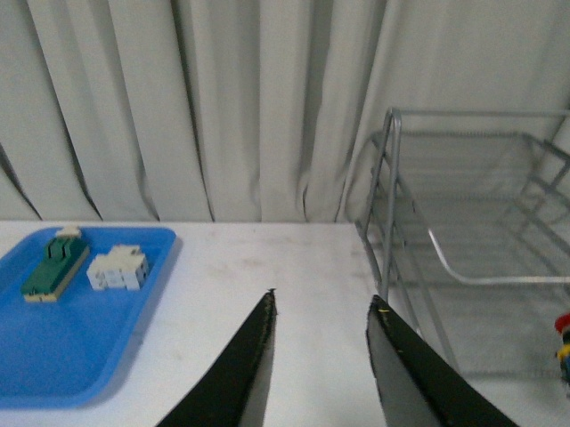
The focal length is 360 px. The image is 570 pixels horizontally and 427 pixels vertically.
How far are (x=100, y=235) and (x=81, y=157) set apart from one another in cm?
13.9

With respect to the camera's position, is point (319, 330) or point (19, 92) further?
point (19, 92)

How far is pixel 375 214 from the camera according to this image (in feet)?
2.114

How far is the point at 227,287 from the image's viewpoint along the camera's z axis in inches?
21.61

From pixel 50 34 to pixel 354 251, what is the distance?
566 mm

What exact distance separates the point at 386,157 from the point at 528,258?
314mm

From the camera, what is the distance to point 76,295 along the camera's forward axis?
529 mm

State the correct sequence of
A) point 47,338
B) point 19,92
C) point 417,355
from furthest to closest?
point 19,92
point 47,338
point 417,355

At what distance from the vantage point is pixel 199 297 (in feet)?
1.744

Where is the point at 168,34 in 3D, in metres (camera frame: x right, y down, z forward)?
(-0.161, -0.256, 0.489)

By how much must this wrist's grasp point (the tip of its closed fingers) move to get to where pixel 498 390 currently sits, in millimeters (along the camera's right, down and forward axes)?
(233, 173, 298)

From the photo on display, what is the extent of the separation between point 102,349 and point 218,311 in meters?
0.153

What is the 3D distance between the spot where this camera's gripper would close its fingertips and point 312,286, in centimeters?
45.8

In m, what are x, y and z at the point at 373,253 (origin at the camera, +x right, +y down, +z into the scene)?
(0.147, 0.057, 0.589)

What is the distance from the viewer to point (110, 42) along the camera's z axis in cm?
50.3

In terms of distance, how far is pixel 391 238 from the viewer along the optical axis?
1.613 feet

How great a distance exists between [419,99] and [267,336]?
1.804 feet

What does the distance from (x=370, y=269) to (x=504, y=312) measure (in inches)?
7.72

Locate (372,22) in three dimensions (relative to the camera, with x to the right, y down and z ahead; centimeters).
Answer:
(12.1, -27.1, 48.7)

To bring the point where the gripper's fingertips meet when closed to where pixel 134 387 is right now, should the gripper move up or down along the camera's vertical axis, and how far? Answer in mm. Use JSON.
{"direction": "down", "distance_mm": 173}

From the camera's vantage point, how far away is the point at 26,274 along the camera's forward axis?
57.0 centimetres

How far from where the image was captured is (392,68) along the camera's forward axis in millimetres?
513

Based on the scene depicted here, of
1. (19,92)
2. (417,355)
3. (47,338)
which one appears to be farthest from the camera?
(19,92)

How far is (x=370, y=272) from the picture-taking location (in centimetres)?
57.7

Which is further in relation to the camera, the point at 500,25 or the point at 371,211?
the point at 371,211

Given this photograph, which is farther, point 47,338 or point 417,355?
point 47,338

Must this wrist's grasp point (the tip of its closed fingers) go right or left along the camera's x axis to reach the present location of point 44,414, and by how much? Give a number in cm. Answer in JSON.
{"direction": "left", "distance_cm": 26.9}
